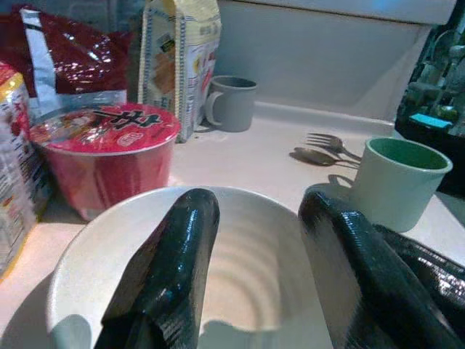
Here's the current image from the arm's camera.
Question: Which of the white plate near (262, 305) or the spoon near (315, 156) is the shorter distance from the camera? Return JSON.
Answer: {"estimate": "white plate"}

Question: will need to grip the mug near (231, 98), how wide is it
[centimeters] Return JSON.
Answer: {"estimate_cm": 8.4}

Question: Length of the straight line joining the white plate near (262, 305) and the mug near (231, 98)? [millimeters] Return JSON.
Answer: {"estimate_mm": 359}

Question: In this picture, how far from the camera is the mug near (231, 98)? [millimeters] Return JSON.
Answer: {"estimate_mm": 493}

